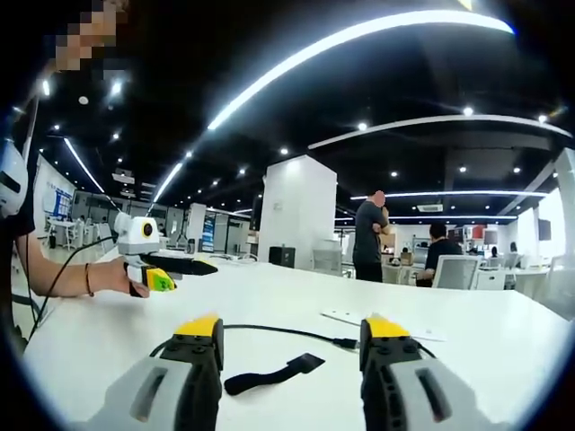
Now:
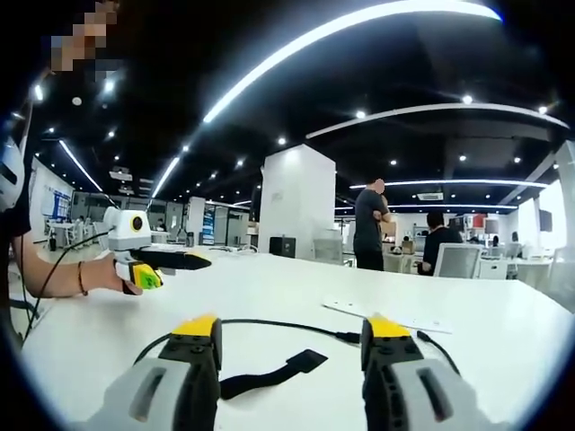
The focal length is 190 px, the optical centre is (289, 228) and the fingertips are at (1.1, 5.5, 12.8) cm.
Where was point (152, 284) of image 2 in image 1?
[166, 286]
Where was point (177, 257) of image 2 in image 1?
[185, 263]
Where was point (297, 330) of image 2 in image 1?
[296, 336]
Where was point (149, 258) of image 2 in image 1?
[158, 263]
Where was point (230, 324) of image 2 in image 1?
[231, 329]
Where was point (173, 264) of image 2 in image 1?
[181, 269]
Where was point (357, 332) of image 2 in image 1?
[353, 338]
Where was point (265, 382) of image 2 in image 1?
[267, 381]
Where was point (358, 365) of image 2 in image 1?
[356, 366]
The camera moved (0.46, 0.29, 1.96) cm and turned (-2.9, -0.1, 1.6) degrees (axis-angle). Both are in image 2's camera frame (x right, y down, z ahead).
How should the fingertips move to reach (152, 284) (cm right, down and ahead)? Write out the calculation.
Same point in image 1: (166, 286)
Lens distortion: too large to triangulate
Estimated depth ≈ 16.1 cm
Right of the camera ≈ -15.1 cm
Down from the camera ≈ 6.1 cm
From the fingertips = (right, down, depth) - fingertips = (-15.1, 6.1, 16.1) - (1.1, 5.5, 12.8) = (-16.2, 0.6, 3.3) cm
Is that point where the fingertips would close? no
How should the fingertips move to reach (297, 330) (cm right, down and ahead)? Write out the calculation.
Same point in image 1: (296, 336)
Lens distortion: too large to triangulate
Estimated depth ≈ 27.6 cm
Right of the camera ≈ 1.3 cm
Down from the camera ≈ 16.6 cm
From the fingertips = (right, down, depth) - fingertips = (1.3, 16.6, 27.6) - (1.1, 5.5, 12.8) = (0.2, 11.1, 14.8) cm
Is that point where the fingertips would close? no
